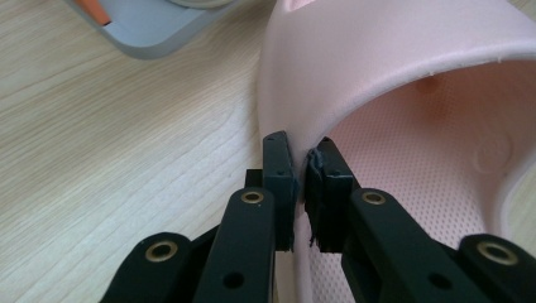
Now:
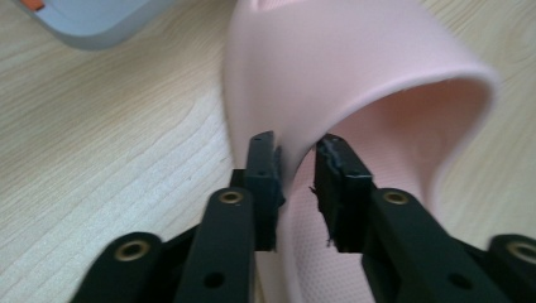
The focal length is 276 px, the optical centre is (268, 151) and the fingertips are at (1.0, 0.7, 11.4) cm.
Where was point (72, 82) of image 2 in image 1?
[130, 87]
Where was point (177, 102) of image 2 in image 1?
[219, 107]
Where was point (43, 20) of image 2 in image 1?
[108, 33]
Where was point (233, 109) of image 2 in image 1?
[262, 111]
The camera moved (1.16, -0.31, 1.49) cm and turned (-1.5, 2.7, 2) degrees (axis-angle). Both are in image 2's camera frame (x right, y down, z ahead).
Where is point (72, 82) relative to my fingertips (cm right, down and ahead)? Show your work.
Match in image 1: (130, 87)
Lens distortion: small
Corrected for the turn = (130, 87) rotated by (1.5, -2.7, -2) degrees = (110, 83)
Parallax in x = 110 - 72 = 38 px
Pixels from centre = 110 - 268 = -158 px
Depth = (focal length · move right - pixels from centre · move ahead) / parallax = (276 · 1.16 - (-158) · 1.49) / 38 = (320.16 - (-235.42)) / 38 = 555.58 / 38 = 14.6 cm
Right of the camera = (x - centre x) · depth / focal length = (72 - 268) · 14.6 / 276 = -10.4 cm
Down from the camera = (y - centre y) · depth / focal length = (82 - 151) · 14.6 / 276 = -3.6 cm
Offset = (right, down, depth) - fingertips = (-10.4, -3.6, 14.6) - (1.0, 0.7, 11.4) = (-11.4, -4.3, 3.2) cm
Would closing now pinch that exact spot? no
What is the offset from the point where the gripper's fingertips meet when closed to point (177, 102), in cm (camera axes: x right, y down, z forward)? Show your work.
Match in image 1: (219, 107)
Lens distortion: small
Corrected for the turn = (219, 107) rotated by (1.5, -2.7, -2) degrees = (204, 101)
Parallax in x = 204 - 177 = 27 px
Pixels from centre = 204 - 268 = -64 px
Depth = (focal length · move right - pixels from centre · move ahead) / parallax = (276 · 1.16 - (-64) · 1.49) / 27 = (320.16 - (-95.36)) / 27 = 415.52 / 27 = 15.4 cm
Right of the camera = (x - centre x) · depth / focal length = (177 - 268) · 15.4 / 276 = -5.1 cm
Down from the camera = (y - centre y) · depth / focal length = (102 - 151) · 15.4 / 276 = -2.7 cm
Offset = (right, down, depth) - fingertips = (-5.1, -2.7, 15.4) - (1.0, 0.7, 11.4) = (-6.1, -3.4, 4.0) cm
Would closing now pinch that exact spot? no
